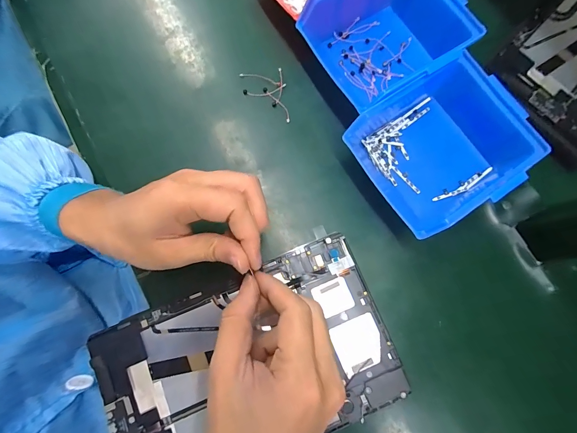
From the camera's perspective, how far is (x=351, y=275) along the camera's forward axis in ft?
0.93

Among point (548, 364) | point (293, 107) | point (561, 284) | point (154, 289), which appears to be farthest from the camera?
point (561, 284)

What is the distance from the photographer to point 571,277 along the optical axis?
0.58 m

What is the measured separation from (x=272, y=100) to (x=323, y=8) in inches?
3.93

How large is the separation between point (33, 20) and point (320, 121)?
34.8cm

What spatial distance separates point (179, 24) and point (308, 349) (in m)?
0.37

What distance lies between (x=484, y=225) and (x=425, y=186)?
7.1 cm

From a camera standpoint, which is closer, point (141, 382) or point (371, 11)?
point (141, 382)

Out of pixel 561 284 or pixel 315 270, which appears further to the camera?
pixel 561 284

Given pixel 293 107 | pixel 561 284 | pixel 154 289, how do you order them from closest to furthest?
pixel 154 289 → pixel 293 107 → pixel 561 284

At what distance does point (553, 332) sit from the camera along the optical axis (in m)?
0.55

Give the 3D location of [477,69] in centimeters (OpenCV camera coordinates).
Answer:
(17.1, -13.3, 28.1)

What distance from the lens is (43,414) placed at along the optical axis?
224 millimetres

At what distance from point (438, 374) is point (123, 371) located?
0.56m

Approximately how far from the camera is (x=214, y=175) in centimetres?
21.9

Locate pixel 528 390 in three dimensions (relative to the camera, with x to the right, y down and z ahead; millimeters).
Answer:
(385, 280, 499)

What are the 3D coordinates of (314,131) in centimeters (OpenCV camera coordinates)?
(2.8, -9.3, 33.7)

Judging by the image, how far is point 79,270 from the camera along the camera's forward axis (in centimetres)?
41.9

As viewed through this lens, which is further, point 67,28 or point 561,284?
point 561,284

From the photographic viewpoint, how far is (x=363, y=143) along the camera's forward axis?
32.8cm

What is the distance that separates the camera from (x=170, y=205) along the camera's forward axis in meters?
0.20

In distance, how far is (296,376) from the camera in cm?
16.0

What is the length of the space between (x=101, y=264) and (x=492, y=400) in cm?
64.3
